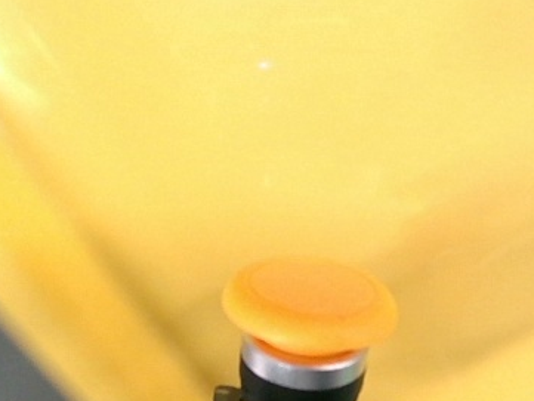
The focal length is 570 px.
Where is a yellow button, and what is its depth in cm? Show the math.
Location: (317, 308)
Edges: (224, 307), (395, 307)
Span in the image = 395 − 224 = 171 px
Actual span ≈ 4.1 cm
Depth = focal length × actual span ÷ span in the image = 570 × 4.1 ÷ 171 = 13.7 cm
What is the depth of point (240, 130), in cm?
19.6
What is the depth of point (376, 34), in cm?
18.9
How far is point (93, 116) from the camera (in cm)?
19.1
